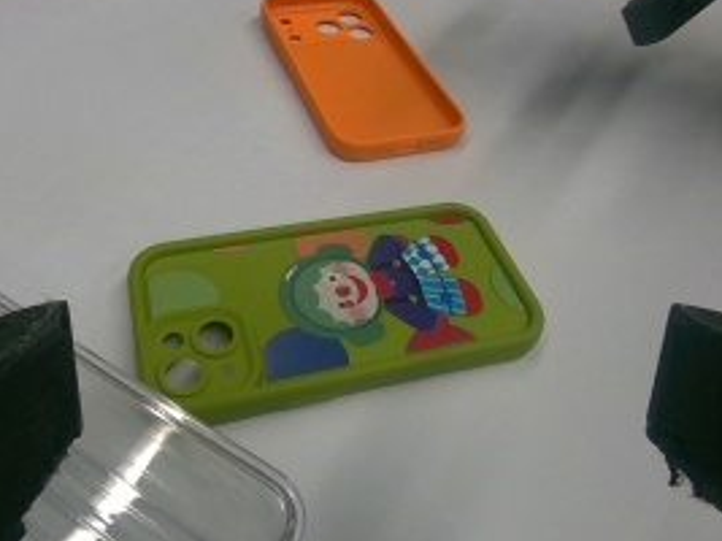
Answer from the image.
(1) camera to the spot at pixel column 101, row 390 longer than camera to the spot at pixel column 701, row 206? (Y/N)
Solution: N.
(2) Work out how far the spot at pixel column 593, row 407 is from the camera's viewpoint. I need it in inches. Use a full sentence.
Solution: From the viewpoint of this photo, the spot at pixel column 593, row 407 is 8.8 in away.
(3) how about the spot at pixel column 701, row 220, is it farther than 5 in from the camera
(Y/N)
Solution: Y.
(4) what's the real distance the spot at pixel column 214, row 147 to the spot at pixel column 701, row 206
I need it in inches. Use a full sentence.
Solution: Going straight from the spot at pixel column 214, row 147 to the spot at pixel column 701, row 206 covers 9.7 in.
